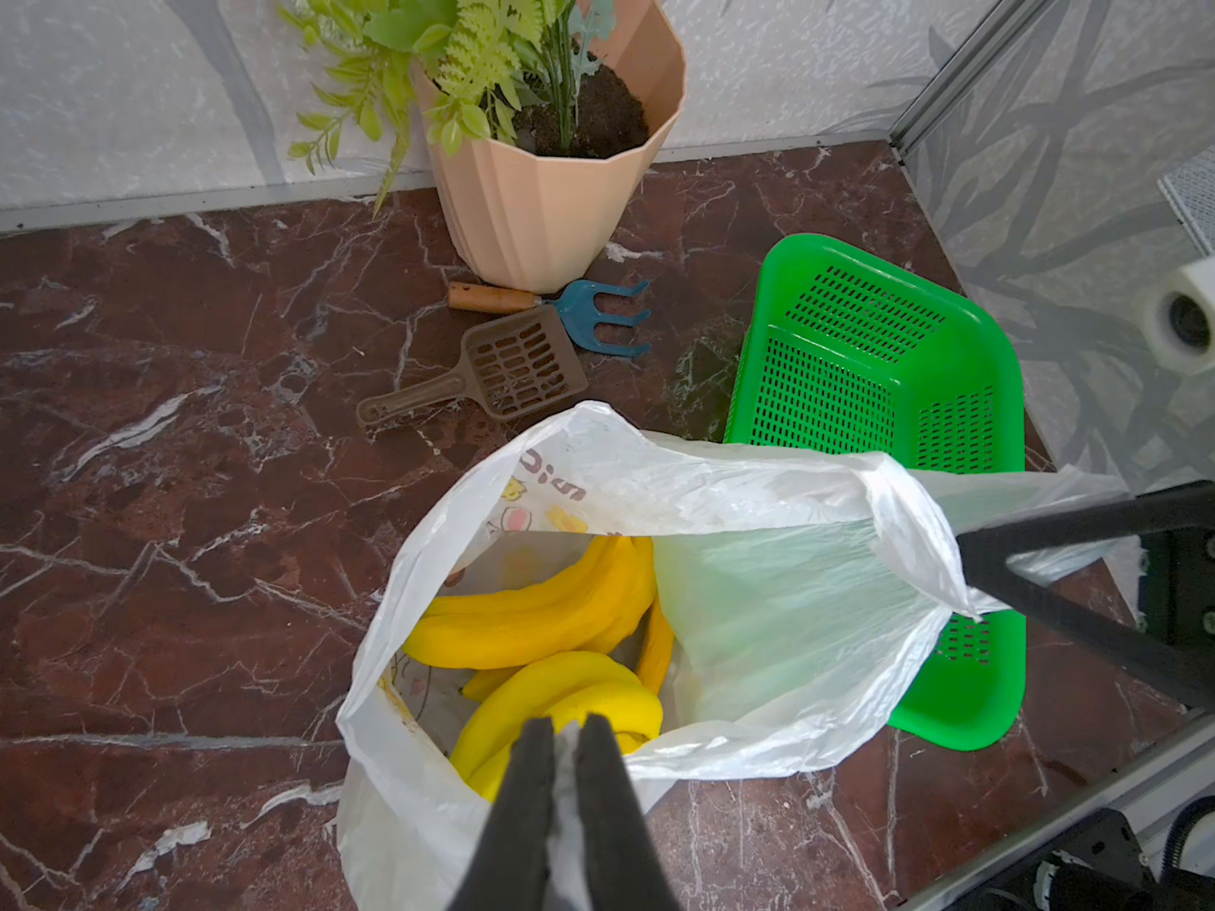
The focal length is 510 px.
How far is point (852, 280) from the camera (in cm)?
49.2
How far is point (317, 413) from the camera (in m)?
0.437
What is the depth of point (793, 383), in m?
0.535
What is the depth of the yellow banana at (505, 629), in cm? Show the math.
True size ~ 16.1 cm
Opposite edges: (424, 663), (643, 573)
Size in the image = sqrt((643 - 424)**2 + (663 - 573)**2) = 237 px
Depth = focal length * true size / size in the image = 510 * 16.1 / 237 = 34.6 cm
